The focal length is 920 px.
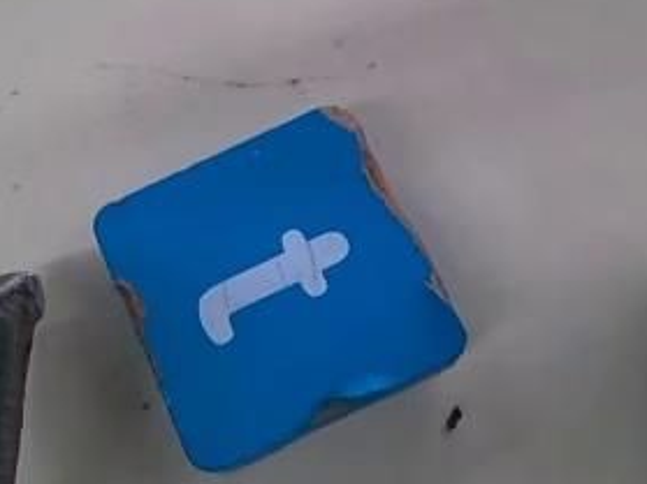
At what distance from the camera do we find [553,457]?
3.95 inches

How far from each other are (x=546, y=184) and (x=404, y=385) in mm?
33

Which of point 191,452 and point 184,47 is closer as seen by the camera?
point 191,452

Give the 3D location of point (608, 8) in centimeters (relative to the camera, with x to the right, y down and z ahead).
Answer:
(3.5, -2.9, 11.5)

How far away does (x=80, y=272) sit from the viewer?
0.355 ft

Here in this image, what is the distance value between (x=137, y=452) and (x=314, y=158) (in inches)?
1.51

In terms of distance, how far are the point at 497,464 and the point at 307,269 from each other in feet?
0.10

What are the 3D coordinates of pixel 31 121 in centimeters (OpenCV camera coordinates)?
(-3.6, -1.5, 11.2)

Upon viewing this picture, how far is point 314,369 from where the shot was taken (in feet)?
0.30

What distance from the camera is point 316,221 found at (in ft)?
0.32

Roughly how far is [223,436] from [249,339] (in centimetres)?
1.0

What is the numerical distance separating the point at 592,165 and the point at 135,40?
5.8 cm

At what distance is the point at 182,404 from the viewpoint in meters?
0.09

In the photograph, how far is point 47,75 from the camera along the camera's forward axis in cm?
11.4

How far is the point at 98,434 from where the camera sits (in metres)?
0.10

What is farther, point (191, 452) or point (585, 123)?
point (585, 123)

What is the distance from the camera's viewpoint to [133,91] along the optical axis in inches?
4.46

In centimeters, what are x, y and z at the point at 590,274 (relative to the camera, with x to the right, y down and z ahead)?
(3.1, 0.4, 10.7)

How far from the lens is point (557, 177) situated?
0.11m
